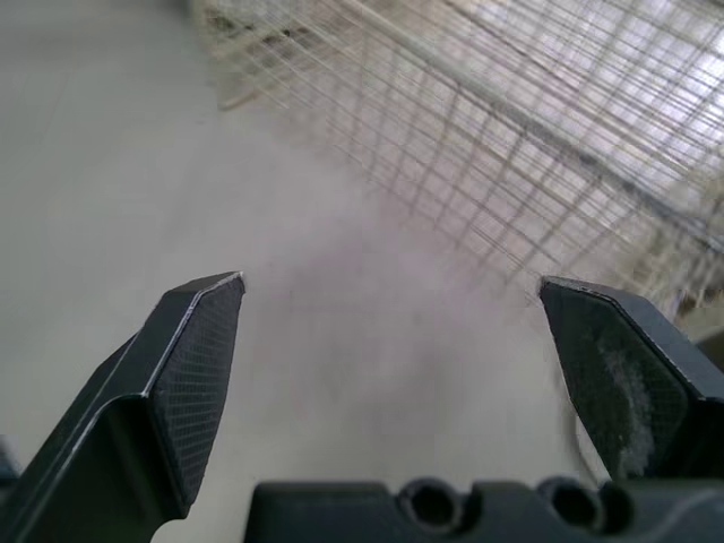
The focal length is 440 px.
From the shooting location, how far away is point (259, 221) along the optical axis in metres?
0.18

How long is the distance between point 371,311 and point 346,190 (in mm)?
58

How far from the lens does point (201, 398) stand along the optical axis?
0.08 meters

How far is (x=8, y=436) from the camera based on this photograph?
0.14 meters

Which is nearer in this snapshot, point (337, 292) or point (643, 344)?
point (643, 344)

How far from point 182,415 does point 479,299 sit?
13.1 centimetres

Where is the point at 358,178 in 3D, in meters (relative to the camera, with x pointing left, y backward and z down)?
(0.003, -0.199, -0.042)

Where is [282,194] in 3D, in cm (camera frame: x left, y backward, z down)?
(3.6, -19.2, -3.4)

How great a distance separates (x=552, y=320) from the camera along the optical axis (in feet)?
0.32

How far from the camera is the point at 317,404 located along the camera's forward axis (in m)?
0.15

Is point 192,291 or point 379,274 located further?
point 379,274

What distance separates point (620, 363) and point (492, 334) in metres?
0.10

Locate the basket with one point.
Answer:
(509, 125)

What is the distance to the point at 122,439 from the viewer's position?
0.191ft

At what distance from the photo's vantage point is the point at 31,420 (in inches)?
5.58

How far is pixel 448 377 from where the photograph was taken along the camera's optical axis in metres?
0.16

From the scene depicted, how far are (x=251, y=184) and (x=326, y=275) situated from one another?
5.5cm
